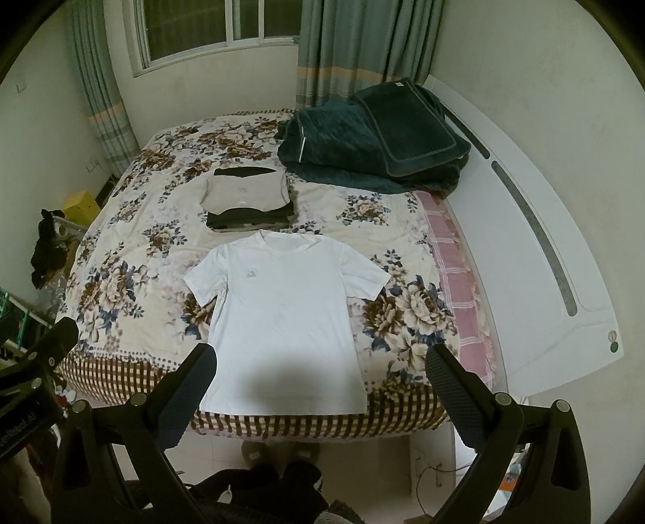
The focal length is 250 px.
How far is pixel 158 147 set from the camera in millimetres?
1241

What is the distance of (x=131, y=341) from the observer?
2.063 ft

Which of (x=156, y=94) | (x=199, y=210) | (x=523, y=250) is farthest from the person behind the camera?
(x=156, y=94)

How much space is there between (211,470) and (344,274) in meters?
1.12

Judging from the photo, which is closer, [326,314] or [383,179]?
[326,314]

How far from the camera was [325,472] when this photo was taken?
84.5 cm

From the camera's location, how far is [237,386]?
0.61m

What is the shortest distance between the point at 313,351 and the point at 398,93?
1.27 metres

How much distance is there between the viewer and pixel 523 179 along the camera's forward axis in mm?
668

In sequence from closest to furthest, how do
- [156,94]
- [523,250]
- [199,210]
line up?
[523,250] → [199,210] → [156,94]

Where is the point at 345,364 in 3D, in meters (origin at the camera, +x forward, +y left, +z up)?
(0.655, -0.063, -0.283)

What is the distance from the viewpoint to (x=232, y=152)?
1.18 meters

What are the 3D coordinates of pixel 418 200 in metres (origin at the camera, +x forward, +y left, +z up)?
(1.084, -0.442, 0.286)

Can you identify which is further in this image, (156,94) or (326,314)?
(156,94)

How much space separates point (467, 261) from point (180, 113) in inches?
87.88

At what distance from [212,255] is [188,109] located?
1565 mm

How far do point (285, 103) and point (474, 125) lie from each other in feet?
4.36

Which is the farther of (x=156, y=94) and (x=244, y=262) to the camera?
(x=156, y=94)

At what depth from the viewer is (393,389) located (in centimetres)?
63.2

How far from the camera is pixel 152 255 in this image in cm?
81.8

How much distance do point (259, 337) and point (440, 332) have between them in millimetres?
569

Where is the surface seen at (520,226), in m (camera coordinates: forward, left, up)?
(0.694, -0.716, 0.137)

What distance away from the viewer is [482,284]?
872 millimetres
